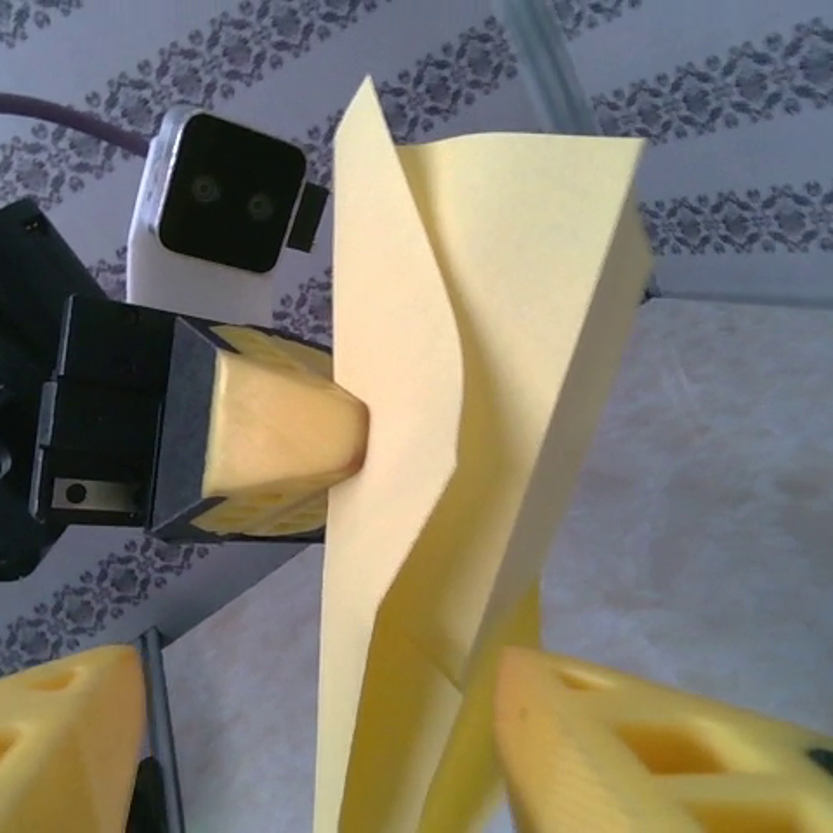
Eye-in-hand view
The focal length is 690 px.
<question>In the gripper's frame of reference, is the paper near (495,261) up or down from the jaws' axis, and how much, in metres? Positive means up.</question>
<answer>+0.046</answer>
<question>Please report the left/right offset of the paper near (495,261) from the gripper. I need it in metres. Count right as positive.</question>
<answer>+0.032</answer>
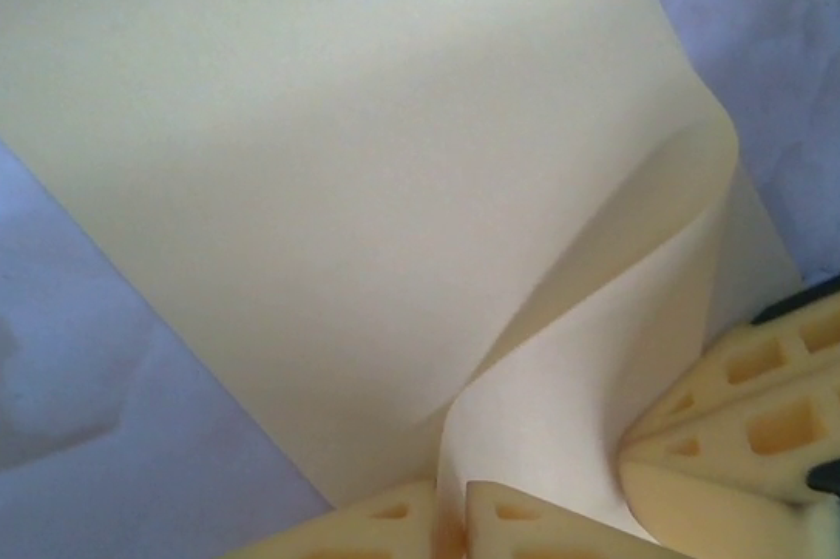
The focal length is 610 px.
<question>In the gripper's frame of reference, is the paper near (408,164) up or down from the jaws' axis, and how much, in metres? Count up as positive.</question>
<answer>+0.048</answer>
<question>Please report the left/right offset of the paper from the gripper. I need it in metres. Positive means right.</question>
<answer>-0.007</answer>
